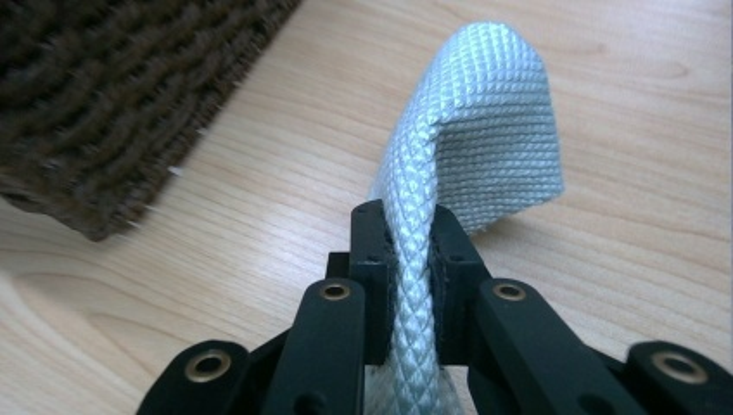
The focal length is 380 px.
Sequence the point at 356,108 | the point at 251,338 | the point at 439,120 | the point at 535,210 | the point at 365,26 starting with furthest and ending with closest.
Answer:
1. the point at 365,26
2. the point at 356,108
3. the point at 535,210
4. the point at 251,338
5. the point at 439,120

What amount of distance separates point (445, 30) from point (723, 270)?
0.173m

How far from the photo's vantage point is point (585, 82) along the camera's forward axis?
195 mm

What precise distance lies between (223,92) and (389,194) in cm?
13.5

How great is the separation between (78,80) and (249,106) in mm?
77

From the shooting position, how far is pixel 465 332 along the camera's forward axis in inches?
3.06

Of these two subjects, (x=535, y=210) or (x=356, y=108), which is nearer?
(x=535, y=210)

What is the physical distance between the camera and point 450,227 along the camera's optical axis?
0.291 ft

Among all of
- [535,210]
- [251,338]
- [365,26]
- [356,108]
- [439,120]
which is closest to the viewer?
[439,120]

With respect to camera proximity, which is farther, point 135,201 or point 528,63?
point 135,201

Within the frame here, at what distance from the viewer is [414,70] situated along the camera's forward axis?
0.200m

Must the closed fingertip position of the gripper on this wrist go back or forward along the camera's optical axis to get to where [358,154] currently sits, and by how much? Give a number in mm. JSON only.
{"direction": "forward", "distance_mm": 66}

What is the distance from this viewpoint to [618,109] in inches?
7.35

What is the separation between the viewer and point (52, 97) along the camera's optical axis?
11.9 centimetres

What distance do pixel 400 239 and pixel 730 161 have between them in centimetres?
18.5

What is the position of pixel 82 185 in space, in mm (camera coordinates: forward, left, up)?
(134, 102, 8)

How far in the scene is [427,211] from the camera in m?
0.088

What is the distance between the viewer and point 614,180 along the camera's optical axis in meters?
0.170

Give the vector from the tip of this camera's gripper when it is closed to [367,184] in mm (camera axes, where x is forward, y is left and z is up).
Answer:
(59, 8, 17)

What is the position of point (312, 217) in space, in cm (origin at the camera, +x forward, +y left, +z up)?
(16.5, 2.4, -0.4)

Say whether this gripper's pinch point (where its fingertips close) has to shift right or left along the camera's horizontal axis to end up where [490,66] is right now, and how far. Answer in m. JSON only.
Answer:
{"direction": "right", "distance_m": 0.022}

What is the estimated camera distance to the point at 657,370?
5.3 cm

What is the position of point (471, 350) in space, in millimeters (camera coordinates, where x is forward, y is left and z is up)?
(76, -21, -29)

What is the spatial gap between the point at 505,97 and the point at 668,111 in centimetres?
14.9

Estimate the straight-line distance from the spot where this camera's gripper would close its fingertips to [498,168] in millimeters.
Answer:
36

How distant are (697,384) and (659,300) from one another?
12.0 cm

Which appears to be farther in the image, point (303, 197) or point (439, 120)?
point (303, 197)
